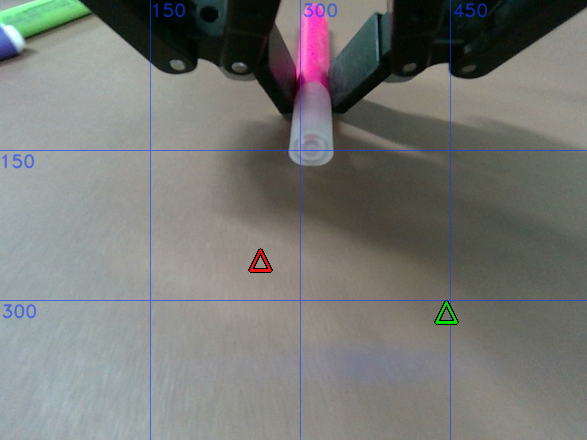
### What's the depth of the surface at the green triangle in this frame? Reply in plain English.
In camera coordinates, the surface at the green triangle has a depth of 9 centimeters.

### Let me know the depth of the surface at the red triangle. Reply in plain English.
The camera is separated from the surface at the red triangle by 10 centimeters.

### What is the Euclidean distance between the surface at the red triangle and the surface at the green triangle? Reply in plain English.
The straight-line distance between the surface at the red triangle and the surface at the green triangle is 5 centimeters.

